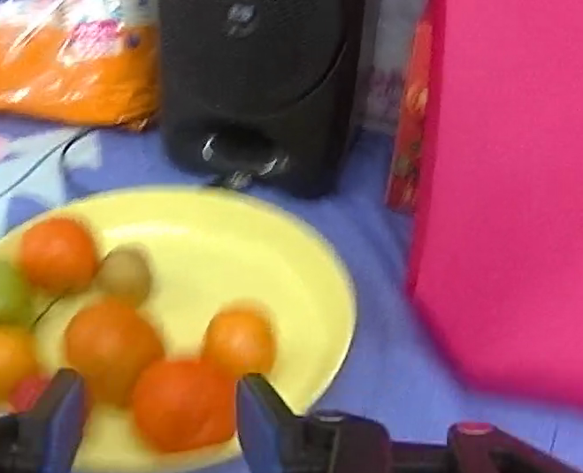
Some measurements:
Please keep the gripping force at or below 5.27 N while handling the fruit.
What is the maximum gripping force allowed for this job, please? 5.27 N
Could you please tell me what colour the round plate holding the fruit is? The plate is yellow.
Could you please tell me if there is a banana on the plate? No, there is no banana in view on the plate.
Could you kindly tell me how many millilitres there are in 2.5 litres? 2500 millilitres
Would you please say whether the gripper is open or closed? The gripper is open.
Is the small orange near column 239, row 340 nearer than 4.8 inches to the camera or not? No.
